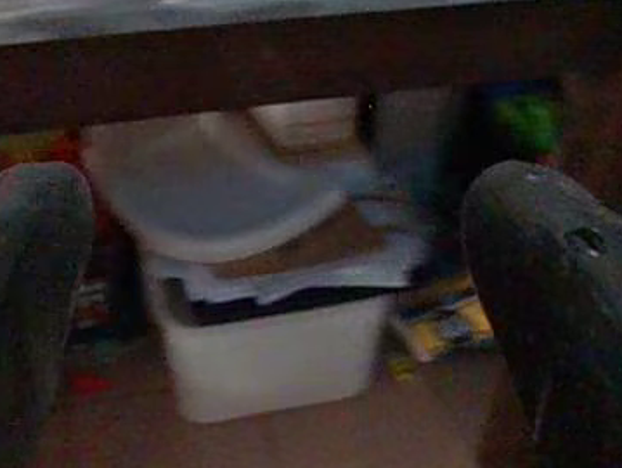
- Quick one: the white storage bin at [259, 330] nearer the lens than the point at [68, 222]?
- nope
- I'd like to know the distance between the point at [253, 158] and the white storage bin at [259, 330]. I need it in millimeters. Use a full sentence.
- The vector from the point at [253, 158] to the white storage bin at [259, 330] has a length of 268 millimeters.
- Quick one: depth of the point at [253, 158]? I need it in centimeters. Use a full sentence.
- In this image, the depth of the point at [253, 158] is roughly 103.0 centimeters.
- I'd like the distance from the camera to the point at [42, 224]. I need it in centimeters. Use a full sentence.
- The point at [42, 224] is at a depth of 7.8 centimeters.
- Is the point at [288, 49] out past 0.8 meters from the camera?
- nope
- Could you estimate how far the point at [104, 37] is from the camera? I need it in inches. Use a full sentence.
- The depth of the point at [104, 37] is 16.4 inches.
